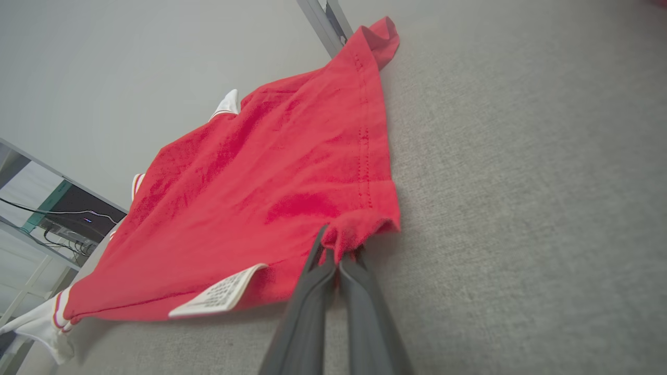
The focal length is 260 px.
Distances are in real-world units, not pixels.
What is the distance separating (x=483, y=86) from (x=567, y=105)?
0.150 ft

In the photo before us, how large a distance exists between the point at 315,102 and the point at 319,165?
3.16 inches

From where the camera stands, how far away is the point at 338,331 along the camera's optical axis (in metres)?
0.108

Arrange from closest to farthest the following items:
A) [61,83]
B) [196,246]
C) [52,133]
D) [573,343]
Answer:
[573,343] < [196,246] < [61,83] < [52,133]

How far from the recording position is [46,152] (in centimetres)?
80.8

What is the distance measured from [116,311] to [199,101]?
2.108 ft

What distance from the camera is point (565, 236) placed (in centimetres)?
8.4

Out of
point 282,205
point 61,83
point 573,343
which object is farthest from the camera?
point 61,83

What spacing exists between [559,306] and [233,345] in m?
0.145

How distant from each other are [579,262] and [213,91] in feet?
2.506

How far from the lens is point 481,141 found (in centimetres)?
12.2

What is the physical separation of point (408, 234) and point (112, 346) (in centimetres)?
26.3

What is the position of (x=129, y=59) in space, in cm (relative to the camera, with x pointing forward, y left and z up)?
(61.1, 49.0, 35.9)

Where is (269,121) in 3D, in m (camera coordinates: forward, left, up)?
(0.236, 0.057, 0.079)

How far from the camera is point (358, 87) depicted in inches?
7.98

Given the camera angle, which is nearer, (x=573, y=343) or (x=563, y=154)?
(x=573, y=343)

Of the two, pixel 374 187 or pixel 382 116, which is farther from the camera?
pixel 382 116

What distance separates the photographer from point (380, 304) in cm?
6.6

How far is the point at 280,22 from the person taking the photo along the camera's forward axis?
0.547 m

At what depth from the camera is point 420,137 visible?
146 mm

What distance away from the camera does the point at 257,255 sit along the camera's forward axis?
0.146 m

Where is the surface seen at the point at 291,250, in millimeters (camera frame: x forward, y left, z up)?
(134, 21, -22)

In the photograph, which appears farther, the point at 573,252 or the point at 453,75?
the point at 453,75
